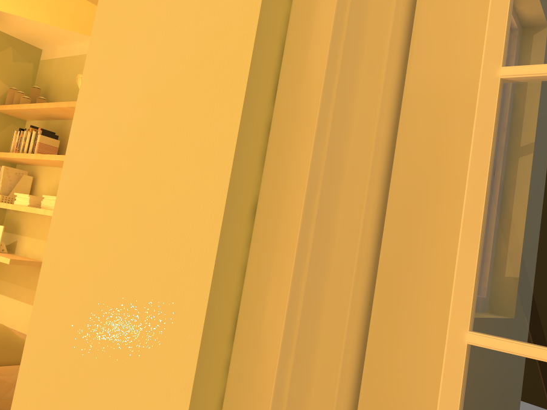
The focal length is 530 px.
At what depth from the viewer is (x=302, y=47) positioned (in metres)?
0.68

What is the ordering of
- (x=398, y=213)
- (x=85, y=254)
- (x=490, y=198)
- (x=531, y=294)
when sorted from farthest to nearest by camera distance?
(x=85, y=254) > (x=398, y=213) > (x=490, y=198) > (x=531, y=294)

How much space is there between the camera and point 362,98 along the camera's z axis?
72 cm

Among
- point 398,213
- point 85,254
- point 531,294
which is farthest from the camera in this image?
point 85,254

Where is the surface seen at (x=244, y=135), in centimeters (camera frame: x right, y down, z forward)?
(-4, -8, 65)

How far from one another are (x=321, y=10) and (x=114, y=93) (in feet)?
1.07

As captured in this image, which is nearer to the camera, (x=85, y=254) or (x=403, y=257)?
(x=403, y=257)

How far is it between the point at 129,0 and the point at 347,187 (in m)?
0.44

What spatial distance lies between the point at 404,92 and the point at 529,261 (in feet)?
0.88

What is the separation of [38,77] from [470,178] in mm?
4808

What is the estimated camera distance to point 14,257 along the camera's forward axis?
414 centimetres

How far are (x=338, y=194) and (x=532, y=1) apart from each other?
0.34 metres

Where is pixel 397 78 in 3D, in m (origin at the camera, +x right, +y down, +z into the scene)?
(0.17, -0.18, 0.74)

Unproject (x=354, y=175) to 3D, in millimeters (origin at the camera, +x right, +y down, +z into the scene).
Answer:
(107, -39, 705)

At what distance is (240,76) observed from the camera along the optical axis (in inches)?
25.7

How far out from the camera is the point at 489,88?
67cm

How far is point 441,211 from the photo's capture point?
0.68 meters

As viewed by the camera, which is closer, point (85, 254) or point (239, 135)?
point (239, 135)

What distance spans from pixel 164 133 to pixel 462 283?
42 cm

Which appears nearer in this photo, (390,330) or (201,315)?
(201,315)

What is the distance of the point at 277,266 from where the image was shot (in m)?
0.65

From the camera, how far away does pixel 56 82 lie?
454 cm

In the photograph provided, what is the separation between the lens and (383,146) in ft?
2.36
